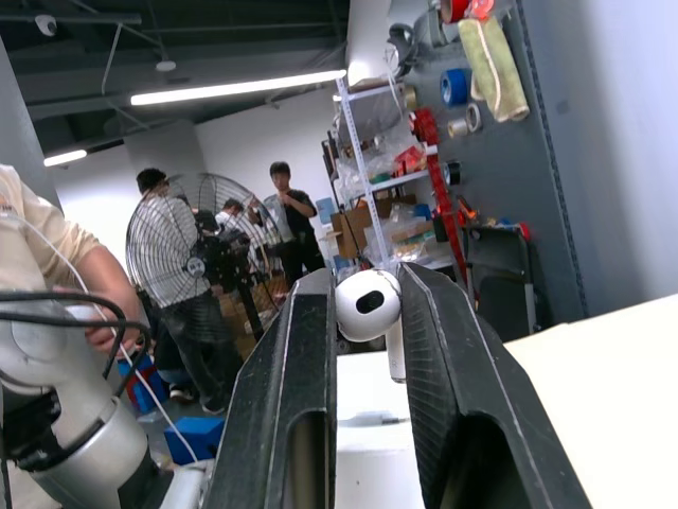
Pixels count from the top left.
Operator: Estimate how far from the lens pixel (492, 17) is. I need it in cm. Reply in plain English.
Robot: The depth of pixel (492, 17) is 109.3 cm.
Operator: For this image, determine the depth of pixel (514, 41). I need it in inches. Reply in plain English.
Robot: Seen from the camera, pixel (514, 41) lies at a depth of 43.6 in.
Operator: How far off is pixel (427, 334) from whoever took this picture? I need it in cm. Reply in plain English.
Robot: Looking through the camera, pixel (427, 334) is about 7.2 cm away.
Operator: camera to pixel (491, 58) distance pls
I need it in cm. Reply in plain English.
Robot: Pixel (491, 58) appears at a camera distance of 110.0 cm.
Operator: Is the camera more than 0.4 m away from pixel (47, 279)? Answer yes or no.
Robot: Yes.
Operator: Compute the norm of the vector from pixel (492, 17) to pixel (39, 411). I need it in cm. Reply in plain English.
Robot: The Euclidean distance from pixel (492, 17) to pixel (39, 411) measures 125.8 cm.
